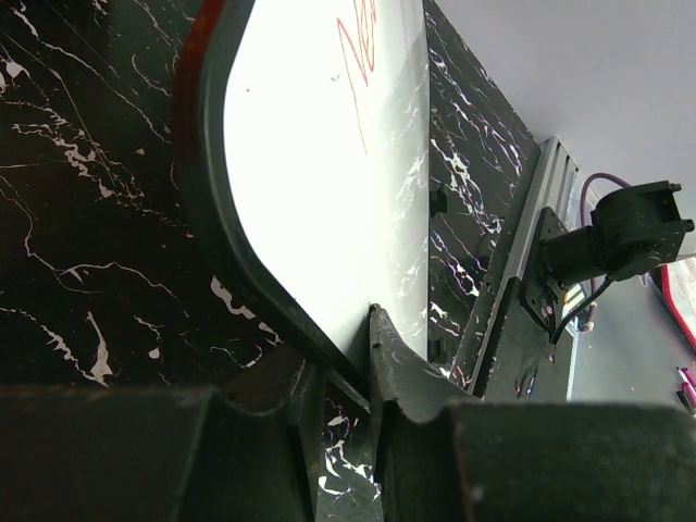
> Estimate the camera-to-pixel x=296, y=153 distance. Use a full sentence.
Pixel x=296, y=153 is at a depth of 8.7 cm.
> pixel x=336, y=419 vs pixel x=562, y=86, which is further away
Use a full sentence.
Comparing pixel x=562, y=86 and pixel x=336, y=419, the more distant object is pixel x=562, y=86.
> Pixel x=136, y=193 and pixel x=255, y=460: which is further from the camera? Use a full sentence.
Seen from the camera, of pixel x=136, y=193 and pixel x=255, y=460 the further one is pixel x=136, y=193.
